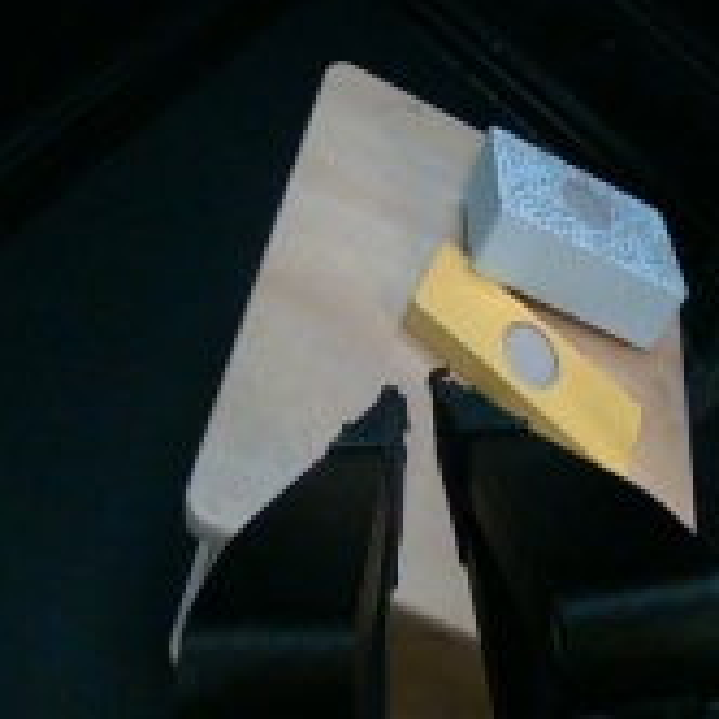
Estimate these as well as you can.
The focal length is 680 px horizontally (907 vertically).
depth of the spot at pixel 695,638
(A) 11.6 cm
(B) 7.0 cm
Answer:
(B) 7.0 cm
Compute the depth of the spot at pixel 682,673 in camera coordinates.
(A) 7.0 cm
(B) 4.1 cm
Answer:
(A) 7.0 cm
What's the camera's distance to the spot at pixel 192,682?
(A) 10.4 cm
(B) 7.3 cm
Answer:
(B) 7.3 cm
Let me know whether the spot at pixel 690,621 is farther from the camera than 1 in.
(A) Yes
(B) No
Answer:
(A) Yes
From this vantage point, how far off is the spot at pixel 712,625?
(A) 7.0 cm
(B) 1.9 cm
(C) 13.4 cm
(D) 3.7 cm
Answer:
(A) 7.0 cm
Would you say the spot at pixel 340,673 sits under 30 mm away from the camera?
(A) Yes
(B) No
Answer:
(B) No
